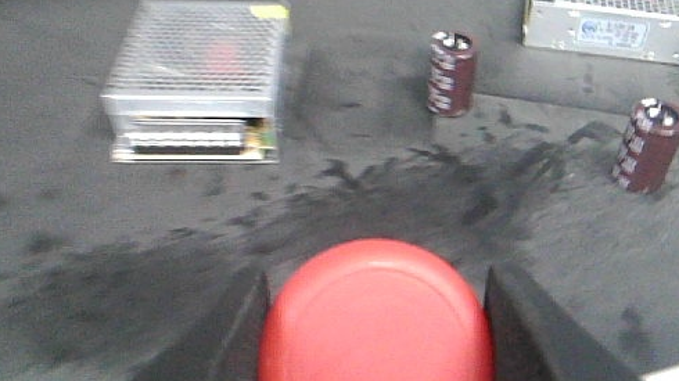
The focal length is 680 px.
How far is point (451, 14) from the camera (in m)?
0.562
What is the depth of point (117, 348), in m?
0.331
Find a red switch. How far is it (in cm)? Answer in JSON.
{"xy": [376, 380], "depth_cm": 8.9}
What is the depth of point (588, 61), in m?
0.512
